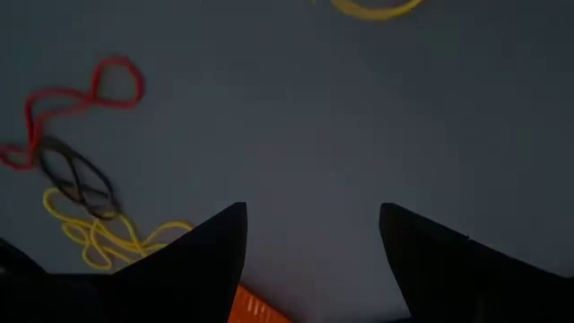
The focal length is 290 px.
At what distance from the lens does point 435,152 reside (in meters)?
0.155

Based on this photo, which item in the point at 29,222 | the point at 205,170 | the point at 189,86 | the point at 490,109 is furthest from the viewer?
the point at 29,222

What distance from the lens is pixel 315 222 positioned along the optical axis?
20.0 cm

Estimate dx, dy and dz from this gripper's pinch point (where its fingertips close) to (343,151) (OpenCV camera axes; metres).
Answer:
(0.020, -0.025, 0.055)

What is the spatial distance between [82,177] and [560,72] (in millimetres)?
291

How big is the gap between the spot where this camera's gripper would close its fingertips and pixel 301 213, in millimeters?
89

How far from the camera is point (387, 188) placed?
0.174 m

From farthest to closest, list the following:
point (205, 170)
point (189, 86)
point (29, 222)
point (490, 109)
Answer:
point (29, 222)
point (205, 170)
point (189, 86)
point (490, 109)

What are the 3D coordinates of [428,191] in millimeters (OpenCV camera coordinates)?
(81, 17, 169)

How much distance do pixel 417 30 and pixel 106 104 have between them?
0.175 meters

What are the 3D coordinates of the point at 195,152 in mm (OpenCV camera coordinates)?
(-59, -6, 184)

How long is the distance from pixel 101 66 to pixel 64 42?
0.87 inches

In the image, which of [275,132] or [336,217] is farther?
[336,217]

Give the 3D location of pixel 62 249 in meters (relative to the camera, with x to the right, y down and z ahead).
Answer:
(-0.221, 0.085, 0.282)

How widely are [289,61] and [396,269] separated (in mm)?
103

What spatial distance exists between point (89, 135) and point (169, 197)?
0.066 metres

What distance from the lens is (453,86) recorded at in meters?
0.135

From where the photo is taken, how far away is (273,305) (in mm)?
269

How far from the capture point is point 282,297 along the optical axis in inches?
10.19

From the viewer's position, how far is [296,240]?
0.701 feet

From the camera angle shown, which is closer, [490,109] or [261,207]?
[490,109]

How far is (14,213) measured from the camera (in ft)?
0.856

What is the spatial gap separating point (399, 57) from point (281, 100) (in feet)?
0.199

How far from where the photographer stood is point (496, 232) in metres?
0.177

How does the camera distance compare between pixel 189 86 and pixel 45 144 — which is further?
pixel 45 144

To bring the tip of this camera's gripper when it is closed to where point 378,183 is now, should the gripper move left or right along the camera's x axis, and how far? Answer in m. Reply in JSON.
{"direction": "right", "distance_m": 0.043}

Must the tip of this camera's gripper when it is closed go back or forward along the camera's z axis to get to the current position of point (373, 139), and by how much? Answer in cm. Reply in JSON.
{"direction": "forward", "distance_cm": 4.8}
